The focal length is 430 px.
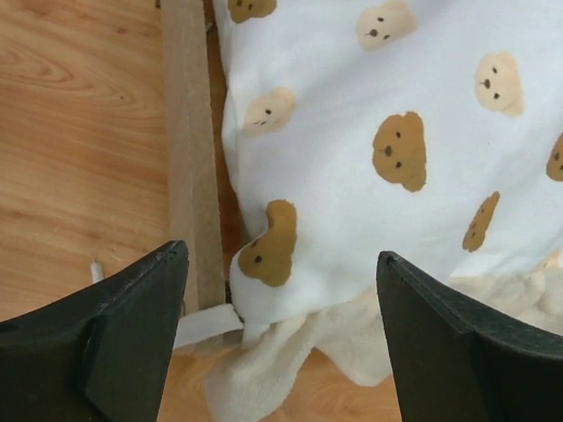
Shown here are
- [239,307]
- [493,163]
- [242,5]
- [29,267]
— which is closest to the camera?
[239,307]

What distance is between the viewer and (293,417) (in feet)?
1.09

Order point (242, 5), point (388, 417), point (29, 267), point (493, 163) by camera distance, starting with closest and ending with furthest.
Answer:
point (493, 163) < point (242, 5) < point (29, 267) < point (388, 417)

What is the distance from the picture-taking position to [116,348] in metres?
0.09

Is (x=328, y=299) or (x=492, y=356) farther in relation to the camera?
(x=328, y=299)

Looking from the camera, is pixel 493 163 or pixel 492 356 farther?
pixel 493 163

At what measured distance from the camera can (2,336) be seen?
0.220 ft

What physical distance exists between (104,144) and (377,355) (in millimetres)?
263

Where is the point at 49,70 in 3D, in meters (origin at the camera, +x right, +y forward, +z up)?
(-0.192, 0.346, 0.116)

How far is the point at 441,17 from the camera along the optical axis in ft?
0.77

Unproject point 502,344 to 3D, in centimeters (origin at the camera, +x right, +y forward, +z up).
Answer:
(3.6, 6.9, -2.2)

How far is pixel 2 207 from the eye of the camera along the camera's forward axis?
305 mm

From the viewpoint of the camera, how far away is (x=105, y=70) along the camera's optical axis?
0.36 meters

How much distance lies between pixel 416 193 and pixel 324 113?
0.06 metres

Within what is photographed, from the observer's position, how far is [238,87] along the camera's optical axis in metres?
0.23

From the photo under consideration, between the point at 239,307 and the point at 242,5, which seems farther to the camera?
the point at 242,5

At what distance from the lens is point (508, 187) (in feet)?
0.76

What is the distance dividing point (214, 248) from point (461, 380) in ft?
0.46

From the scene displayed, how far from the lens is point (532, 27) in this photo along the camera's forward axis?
237 mm

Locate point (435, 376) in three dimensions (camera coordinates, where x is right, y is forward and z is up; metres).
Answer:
(0.034, 0.094, -0.037)

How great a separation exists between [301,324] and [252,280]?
3.2cm

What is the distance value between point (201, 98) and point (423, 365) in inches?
6.90

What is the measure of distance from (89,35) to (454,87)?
31.1 cm
